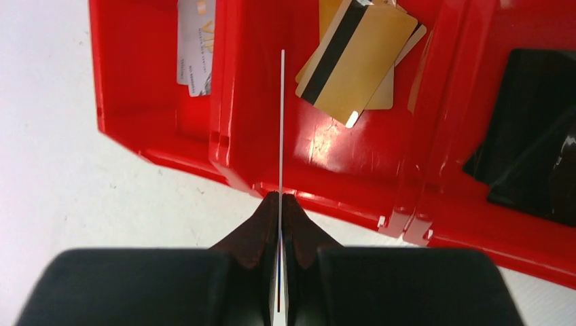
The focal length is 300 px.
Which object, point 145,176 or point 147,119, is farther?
point 145,176

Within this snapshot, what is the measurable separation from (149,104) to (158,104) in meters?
0.010

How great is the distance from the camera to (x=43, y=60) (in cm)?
37.4

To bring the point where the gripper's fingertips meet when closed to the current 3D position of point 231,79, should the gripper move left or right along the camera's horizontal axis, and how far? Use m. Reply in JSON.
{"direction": "left", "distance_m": 0.029}

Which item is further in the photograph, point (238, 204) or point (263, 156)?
point (238, 204)

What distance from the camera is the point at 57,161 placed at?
1.345 ft

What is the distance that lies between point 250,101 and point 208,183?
139 mm

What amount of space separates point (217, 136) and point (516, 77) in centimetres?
18.9

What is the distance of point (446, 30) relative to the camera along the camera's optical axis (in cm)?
12.8

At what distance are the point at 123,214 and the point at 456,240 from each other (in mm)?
371

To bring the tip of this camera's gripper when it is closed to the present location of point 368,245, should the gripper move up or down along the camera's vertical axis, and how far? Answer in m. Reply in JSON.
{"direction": "down", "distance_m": 0.052}

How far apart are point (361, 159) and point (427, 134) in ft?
0.308

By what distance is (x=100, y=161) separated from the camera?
37.2 cm

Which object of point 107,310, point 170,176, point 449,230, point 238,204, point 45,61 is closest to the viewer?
point 107,310

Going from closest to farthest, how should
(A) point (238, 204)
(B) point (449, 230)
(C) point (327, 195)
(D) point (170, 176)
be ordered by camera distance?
(B) point (449, 230) < (C) point (327, 195) < (A) point (238, 204) < (D) point (170, 176)

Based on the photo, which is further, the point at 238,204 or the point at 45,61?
the point at 45,61

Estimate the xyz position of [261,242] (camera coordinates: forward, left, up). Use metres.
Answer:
(0.083, 0.007, -0.023)

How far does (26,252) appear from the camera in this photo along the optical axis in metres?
0.509

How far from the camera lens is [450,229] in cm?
18.3

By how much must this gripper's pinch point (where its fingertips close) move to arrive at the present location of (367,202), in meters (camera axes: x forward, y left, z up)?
(0.057, -0.060, -0.009)

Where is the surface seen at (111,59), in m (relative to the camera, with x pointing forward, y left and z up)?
(0.228, 0.136, 0.080)

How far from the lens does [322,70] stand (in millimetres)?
226

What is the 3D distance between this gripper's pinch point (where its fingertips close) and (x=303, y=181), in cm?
7.9

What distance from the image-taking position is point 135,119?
25.9 centimetres

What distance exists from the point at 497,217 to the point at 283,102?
0.569ft

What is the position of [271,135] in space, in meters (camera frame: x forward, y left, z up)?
(0.234, 0.011, 0.021)

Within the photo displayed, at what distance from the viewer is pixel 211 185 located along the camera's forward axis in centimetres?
30.6
